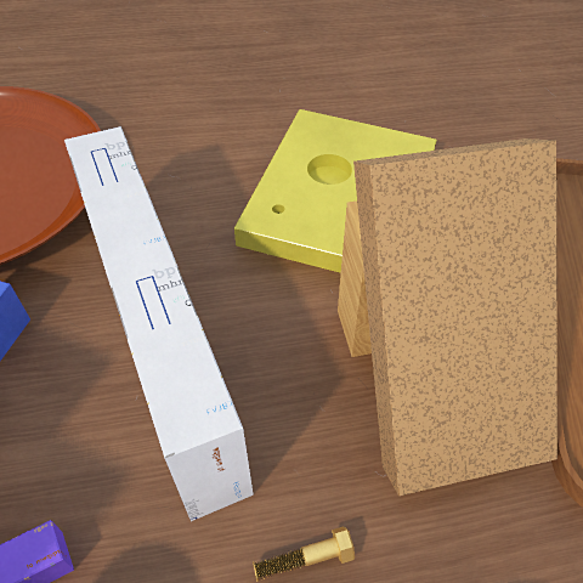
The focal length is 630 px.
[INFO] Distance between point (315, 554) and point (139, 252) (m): 0.188 m
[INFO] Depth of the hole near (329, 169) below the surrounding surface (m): 0.013 m
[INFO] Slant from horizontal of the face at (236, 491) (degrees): 90 degrees
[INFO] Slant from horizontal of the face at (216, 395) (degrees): 0 degrees
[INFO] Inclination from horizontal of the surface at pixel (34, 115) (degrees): 32 degrees
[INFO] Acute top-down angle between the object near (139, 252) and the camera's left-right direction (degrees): 67 degrees
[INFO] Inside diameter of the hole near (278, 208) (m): 0.009 m
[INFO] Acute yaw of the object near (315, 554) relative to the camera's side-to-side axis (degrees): 15 degrees
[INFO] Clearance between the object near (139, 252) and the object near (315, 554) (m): 0.036 m
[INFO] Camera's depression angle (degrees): 52 degrees
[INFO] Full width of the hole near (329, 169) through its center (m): 0.036 m
